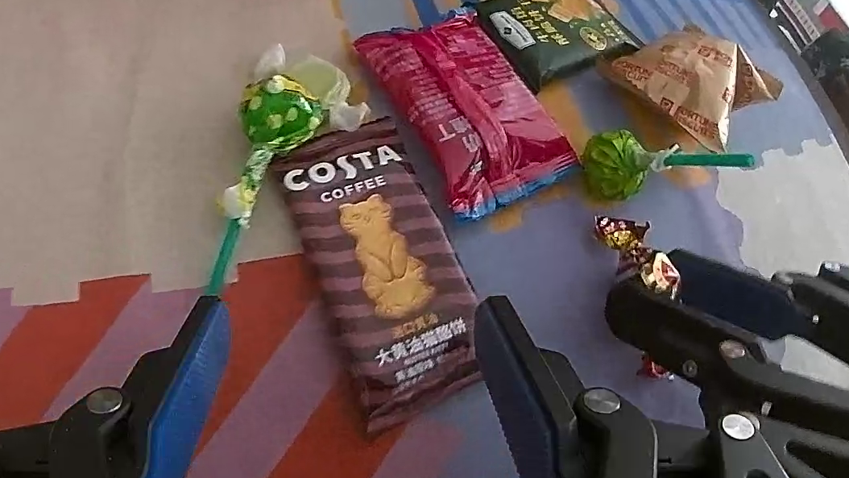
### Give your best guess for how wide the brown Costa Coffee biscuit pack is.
The real width of the brown Costa Coffee biscuit pack is roughly 4.0 centimetres.

